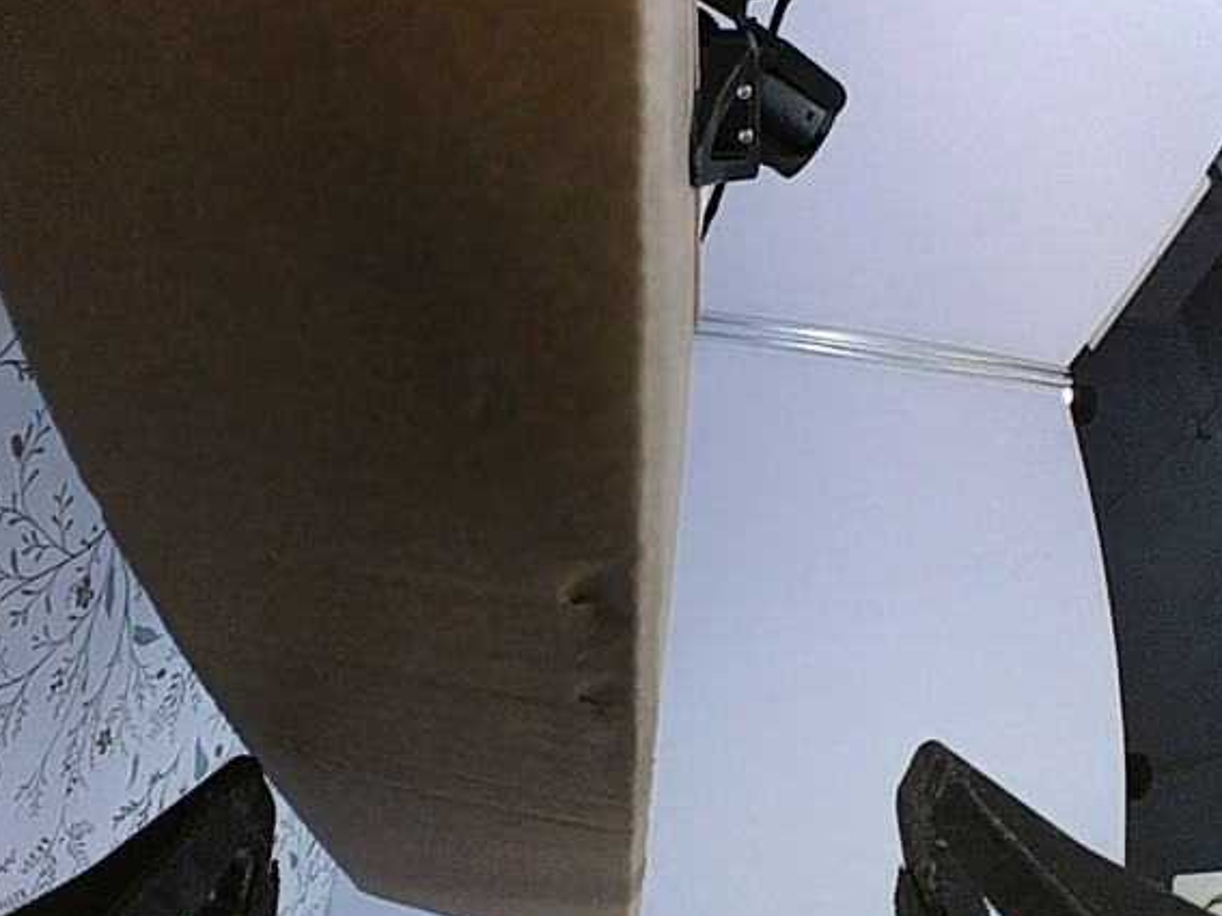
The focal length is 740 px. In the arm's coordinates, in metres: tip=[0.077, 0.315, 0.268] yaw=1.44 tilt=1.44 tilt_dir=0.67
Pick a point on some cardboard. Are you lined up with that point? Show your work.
Cardboard: pixel (330, 195)
Spot straight below the gripper: (488, 785)
Gap right in the picture ≈ 0.041 m, after correcting for the viewing angle (in raw pixels, the point is left of the landing spot)
Gap up in the picture ≈ 0.071 m
Picture right, in the arm's axes = (cos(yaw), sin(yaw)) = (cos(1.44), sin(1.44)) = (0.130, 0.991)
Picture up, in the arm's axes = (-sin(yaw), cos(yaw)) = (-0.991, 0.130)
Move = gap right × picture right + gap up × picture up = 0.041 × (0.130, 0.991) + 0.071 × (-0.991, 0.130) = (-0.065, 0.050) m
Goal = tip + move = (0.077, 0.315) + (-0.065, 0.050) = (0.012, 0.365) m
Distance to move = √((-0.065)² + 0.050²) = 0.082 m
Lined up (within 0.02 m)? 0.082 ≥ 0.02, so no
